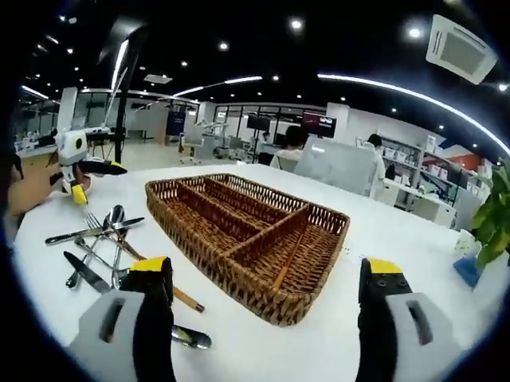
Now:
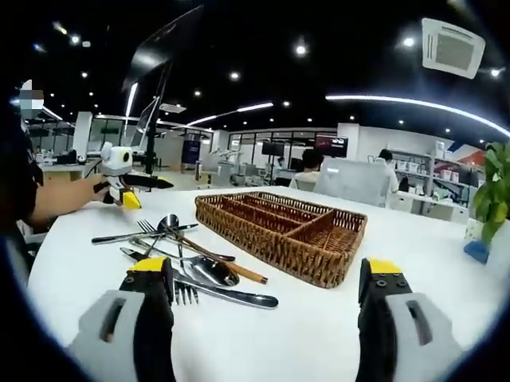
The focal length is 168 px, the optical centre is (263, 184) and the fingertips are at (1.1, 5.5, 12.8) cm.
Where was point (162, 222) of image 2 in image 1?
[107, 217]
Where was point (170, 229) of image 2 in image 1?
[112, 226]
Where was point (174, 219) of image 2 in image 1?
[118, 213]
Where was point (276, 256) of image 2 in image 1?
[218, 275]
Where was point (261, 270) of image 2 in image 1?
[198, 291]
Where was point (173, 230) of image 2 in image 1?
[114, 228]
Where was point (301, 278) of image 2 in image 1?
[249, 309]
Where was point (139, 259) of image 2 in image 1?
[77, 266]
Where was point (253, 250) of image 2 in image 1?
[195, 259]
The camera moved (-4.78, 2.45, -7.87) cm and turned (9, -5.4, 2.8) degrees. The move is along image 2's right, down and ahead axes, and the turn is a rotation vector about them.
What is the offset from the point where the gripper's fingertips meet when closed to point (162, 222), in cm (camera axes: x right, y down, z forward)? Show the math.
In image 1: (107, 217)
Lens distortion: too large to triangulate
Depth by eye ~ 28.8 cm
Right of the camera ~ -20.5 cm
Down from the camera ~ 7.6 cm
From the fingertips = (right, down, depth) - fingertips = (-20.5, 7.6, 28.8) - (1.1, 5.5, 12.8) = (-21.6, 2.1, 16.0) cm
Would the fingertips close on that exact spot? no
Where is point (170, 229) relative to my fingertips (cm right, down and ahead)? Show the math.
In image 1: (112, 226)
Lens distortion: too large to triangulate
Depth by eye ~ 26.9 cm
Right of the camera ~ -17.2 cm
Down from the camera ~ 8.3 cm
From the fingertips = (right, down, depth) - fingertips = (-17.2, 8.3, 26.9) - (1.1, 5.5, 12.8) = (-18.3, 2.8, 14.1) cm
Would the fingertips close on that exact spot? no
